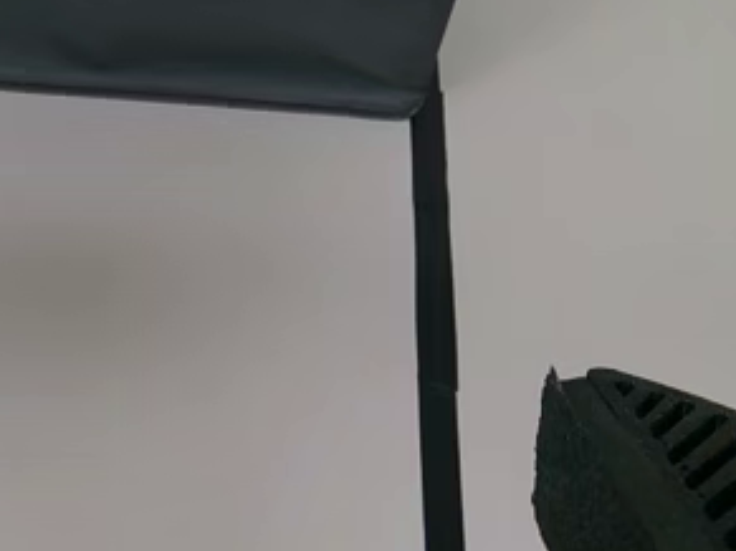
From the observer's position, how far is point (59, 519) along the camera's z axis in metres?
0.419

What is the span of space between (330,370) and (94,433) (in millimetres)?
114

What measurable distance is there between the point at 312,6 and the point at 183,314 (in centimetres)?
16.0

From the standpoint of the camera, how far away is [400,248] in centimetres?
51.3

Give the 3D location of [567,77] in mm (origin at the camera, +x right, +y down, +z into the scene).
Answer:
(112, -112, 585)

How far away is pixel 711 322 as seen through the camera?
52.1cm

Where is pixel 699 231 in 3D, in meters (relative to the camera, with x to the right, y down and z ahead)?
(0.174, -0.023, 0.547)

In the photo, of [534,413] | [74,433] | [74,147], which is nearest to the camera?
[74,433]

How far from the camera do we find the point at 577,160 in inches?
21.93

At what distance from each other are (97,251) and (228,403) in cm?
10.3

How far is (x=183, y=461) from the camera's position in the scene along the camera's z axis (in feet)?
1.447

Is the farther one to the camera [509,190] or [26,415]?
[509,190]

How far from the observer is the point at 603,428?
0.102m

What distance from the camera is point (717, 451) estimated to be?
9.7 cm

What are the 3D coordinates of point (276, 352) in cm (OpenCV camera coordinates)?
(-4.4, 3.7, 47.4)

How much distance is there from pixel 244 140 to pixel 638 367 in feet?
0.763

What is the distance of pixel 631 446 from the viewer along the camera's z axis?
9.9 cm

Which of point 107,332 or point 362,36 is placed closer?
point 107,332

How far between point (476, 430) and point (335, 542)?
0.285 ft

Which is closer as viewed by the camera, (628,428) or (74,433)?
(628,428)

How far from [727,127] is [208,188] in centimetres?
29.4

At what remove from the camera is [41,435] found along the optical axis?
0.436 meters

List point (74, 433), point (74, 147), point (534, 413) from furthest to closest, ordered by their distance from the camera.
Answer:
point (74, 147) > point (534, 413) > point (74, 433)
